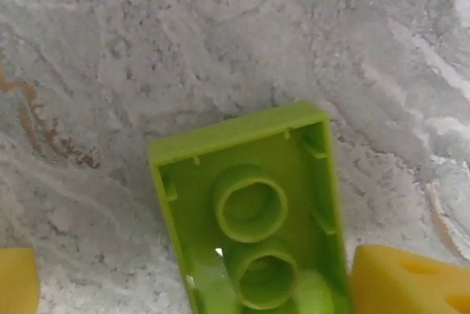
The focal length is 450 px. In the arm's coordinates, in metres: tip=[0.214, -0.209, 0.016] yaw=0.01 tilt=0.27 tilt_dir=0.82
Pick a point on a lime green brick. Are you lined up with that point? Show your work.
Lime green brick: pixel (255, 250)
Spot straight below the gripper: (192, 270)
Offset right in the image ≈ 0.011 m
Offset up in the image ≈ 0.007 m
Image right, in the arm's axes = (cos(yaw), sin(yaw)) = (cos(0.01), sin(0.01)) = (1.000, 0.010)
Image up, in the arm's axes = (-sin(yaw), cos(yaw)) = (-0.010, 1.000)
Move = offset right · image right + offset up · image up = 0.011 · (1.000, 0.010) + 0.007 · (-0.010, 1.000) = (0.011, 0.007) m
Goal = tip + move = (0.214, -0.209) + (0.011, 0.007) = (0.225, -0.202) m
Distance to move = √(0.011² + 0.007²) = 0.013 m
Lined up (within 0.02 m)? 0.013 < 0.02, so yes
